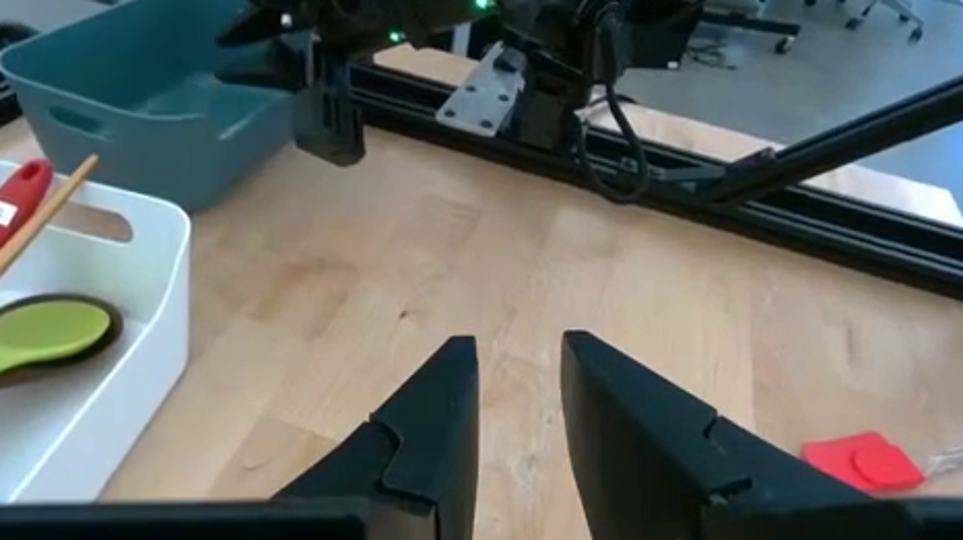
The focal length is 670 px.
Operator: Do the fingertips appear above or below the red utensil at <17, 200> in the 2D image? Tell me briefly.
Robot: In the 2D image, the fingertips are below the red utensil at <17, 200>.
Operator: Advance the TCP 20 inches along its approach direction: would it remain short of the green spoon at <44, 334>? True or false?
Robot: false
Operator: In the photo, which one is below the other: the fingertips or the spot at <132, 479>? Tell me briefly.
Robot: The spot at <132, 479> appears below the fingertips in the photo.
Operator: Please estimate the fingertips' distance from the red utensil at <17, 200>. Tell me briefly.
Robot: Distance is 10.8 inches.
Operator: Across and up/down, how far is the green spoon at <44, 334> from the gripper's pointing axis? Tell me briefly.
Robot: Go 7.6 inches to the left and 3.4 inches down.
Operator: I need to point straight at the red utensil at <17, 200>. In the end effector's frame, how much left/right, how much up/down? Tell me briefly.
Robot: It's 7.9 inches to the left and 1.1 inches down.
